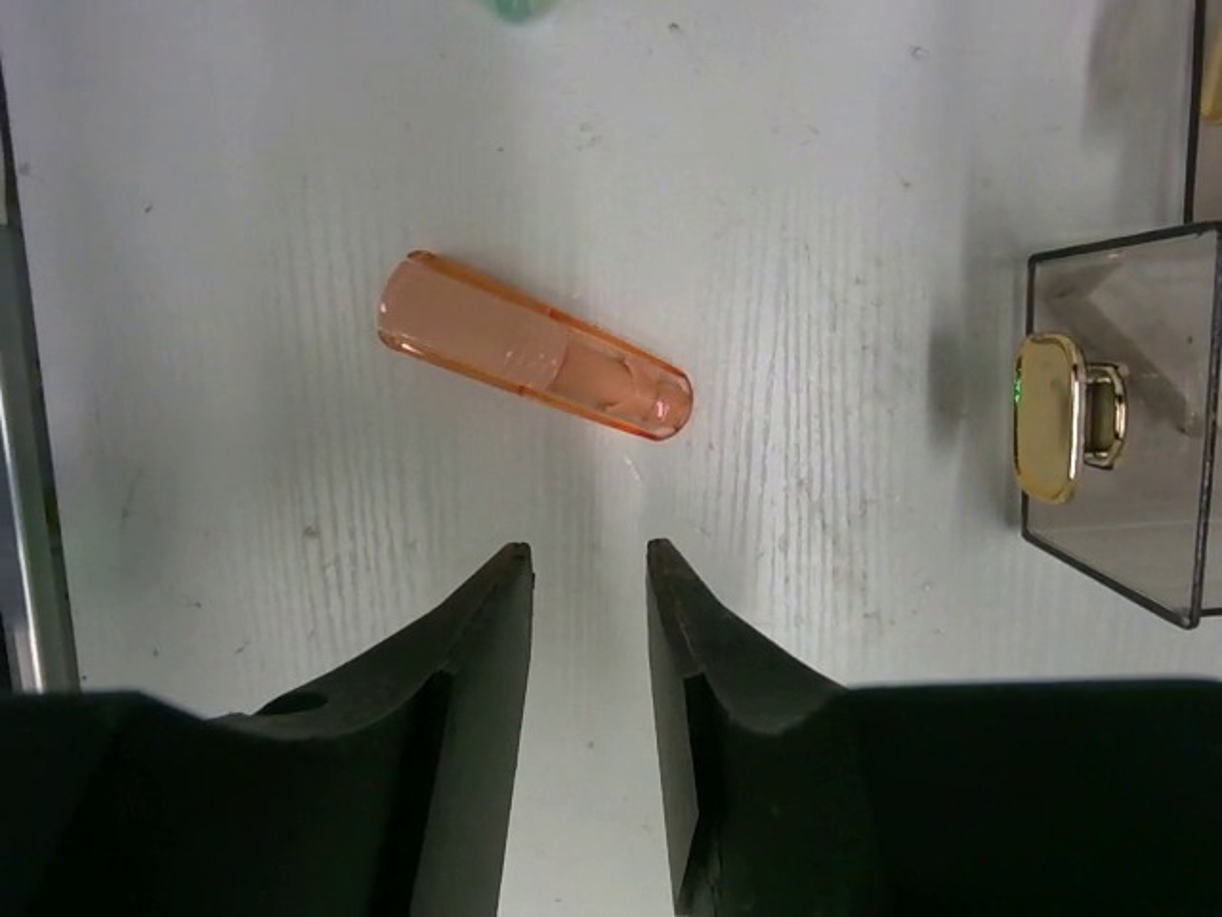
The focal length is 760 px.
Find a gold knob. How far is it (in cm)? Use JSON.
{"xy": [1072, 402], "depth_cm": 15.8}
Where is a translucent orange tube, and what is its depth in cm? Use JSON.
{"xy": [443, 314], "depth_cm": 19.3}
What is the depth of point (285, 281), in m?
0.205
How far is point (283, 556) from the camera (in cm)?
21.8
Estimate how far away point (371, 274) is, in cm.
20.4
